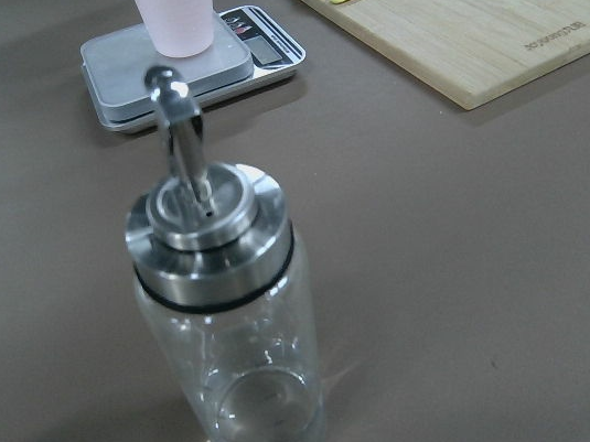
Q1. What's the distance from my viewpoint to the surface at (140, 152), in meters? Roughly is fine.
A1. 0.45

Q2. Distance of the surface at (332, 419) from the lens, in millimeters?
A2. 275

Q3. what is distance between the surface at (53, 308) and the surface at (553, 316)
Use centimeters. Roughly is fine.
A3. 32

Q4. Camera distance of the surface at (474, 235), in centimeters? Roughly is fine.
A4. 35

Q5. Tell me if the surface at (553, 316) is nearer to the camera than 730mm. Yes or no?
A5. yes

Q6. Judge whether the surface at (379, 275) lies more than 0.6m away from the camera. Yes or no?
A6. no

